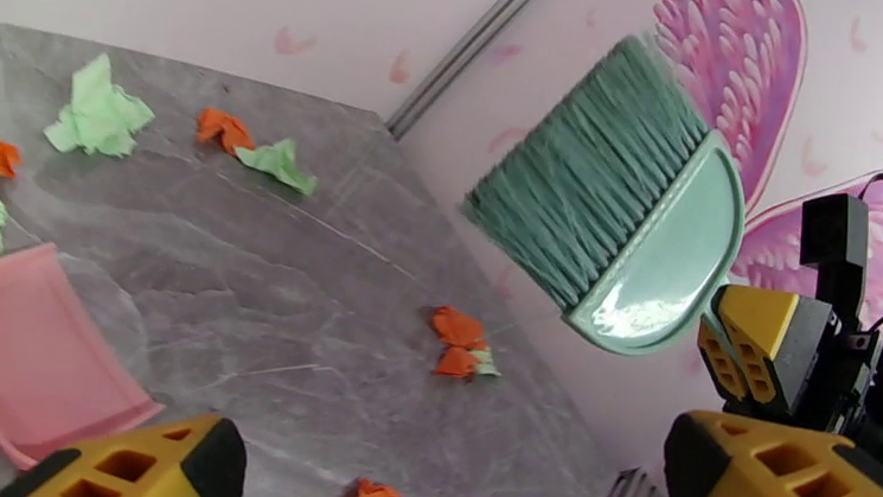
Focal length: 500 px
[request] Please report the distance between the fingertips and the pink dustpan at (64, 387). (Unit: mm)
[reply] 286 mm
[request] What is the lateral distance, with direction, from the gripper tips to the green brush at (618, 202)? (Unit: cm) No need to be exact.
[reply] right by 6 cm
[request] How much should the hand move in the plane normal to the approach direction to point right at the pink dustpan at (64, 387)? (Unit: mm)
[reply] left by 249 mm; down by 116 mm
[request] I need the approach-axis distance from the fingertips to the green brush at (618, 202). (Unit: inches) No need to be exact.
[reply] 5 in
